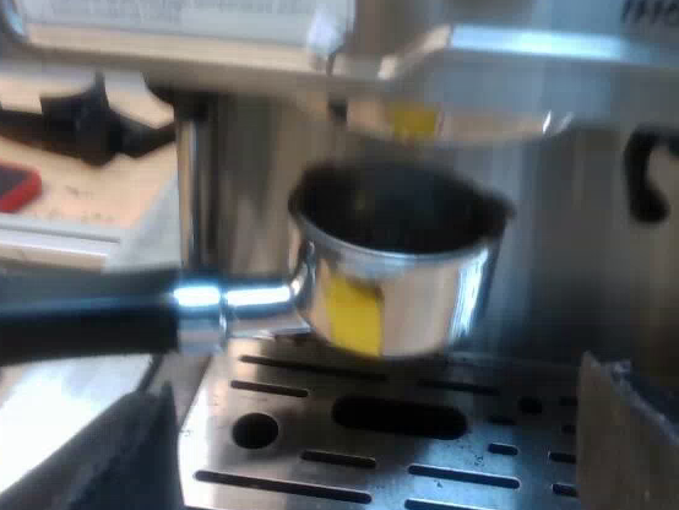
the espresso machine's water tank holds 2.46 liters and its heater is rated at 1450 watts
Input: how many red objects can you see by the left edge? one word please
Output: one
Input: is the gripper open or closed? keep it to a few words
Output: it's open
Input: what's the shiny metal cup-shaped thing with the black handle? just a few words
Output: an espresso portafilter
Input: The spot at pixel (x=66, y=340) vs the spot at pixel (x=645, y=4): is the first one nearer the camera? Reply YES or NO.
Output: NO
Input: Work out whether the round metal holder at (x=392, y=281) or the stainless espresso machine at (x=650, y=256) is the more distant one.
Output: The stainless espresso machine
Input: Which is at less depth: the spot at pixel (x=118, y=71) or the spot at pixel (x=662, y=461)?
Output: The spot at pixel (x=662, y=461)
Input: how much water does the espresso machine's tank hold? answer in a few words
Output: 2.46 liters
